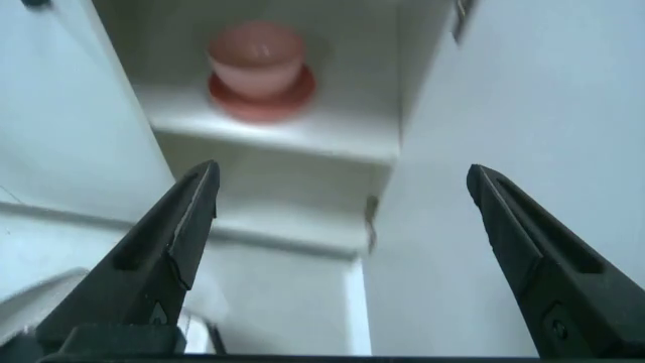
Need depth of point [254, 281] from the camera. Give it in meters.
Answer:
0.768
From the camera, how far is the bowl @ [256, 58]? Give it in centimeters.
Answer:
55.3
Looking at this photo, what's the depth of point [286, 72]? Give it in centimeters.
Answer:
49.5
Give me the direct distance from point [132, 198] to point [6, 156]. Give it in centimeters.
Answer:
21.2
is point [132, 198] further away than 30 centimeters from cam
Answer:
Yes.
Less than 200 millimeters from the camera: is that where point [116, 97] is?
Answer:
No.
